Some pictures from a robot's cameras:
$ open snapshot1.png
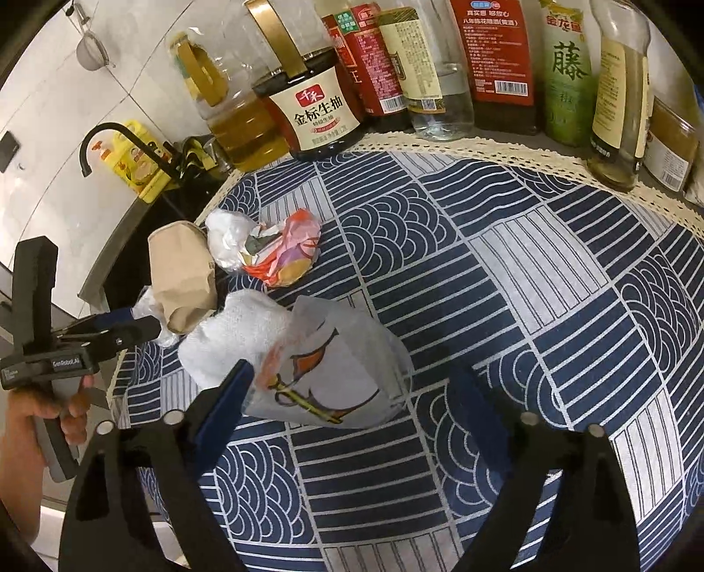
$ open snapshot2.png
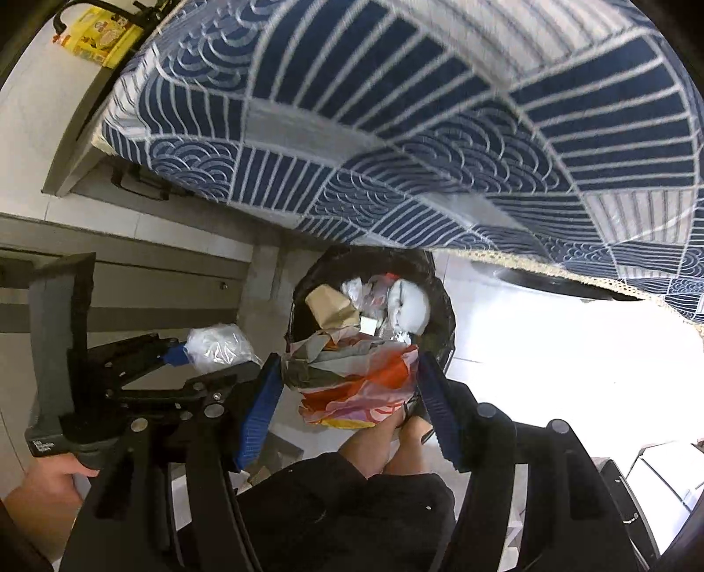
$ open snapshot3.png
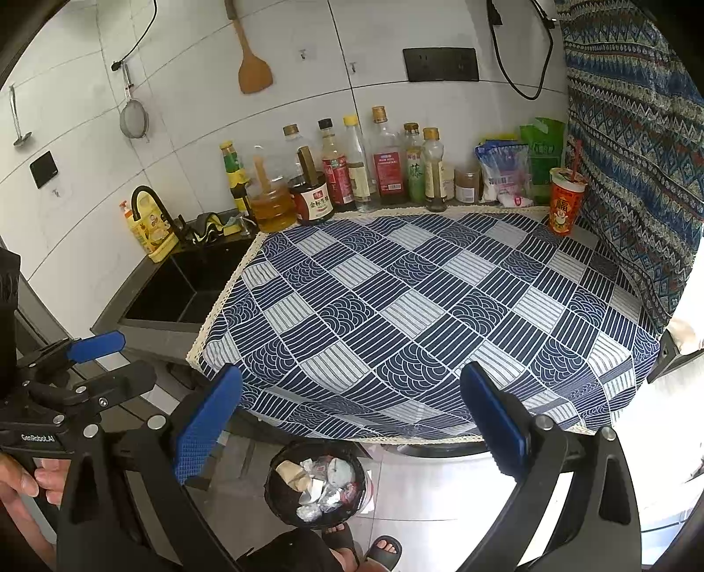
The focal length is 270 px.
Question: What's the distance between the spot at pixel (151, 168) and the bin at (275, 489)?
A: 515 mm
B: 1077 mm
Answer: B

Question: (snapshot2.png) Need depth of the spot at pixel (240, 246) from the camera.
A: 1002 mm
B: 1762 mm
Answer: A

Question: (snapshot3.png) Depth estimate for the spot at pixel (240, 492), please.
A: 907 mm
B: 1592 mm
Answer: A

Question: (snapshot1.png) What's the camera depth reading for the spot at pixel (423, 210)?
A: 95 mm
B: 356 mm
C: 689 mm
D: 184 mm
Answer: D

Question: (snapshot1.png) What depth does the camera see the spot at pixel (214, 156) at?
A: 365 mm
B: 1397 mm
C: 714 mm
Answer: A

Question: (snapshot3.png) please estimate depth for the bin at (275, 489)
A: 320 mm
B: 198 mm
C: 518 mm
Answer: C

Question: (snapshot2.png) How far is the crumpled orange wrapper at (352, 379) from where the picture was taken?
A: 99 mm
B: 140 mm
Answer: A

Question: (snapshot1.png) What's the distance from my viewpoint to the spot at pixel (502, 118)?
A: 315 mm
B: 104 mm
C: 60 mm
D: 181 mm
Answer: D

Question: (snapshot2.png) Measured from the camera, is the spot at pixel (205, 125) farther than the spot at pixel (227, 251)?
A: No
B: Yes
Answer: A

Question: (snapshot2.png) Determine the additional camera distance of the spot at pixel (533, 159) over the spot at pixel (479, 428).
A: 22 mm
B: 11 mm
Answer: A

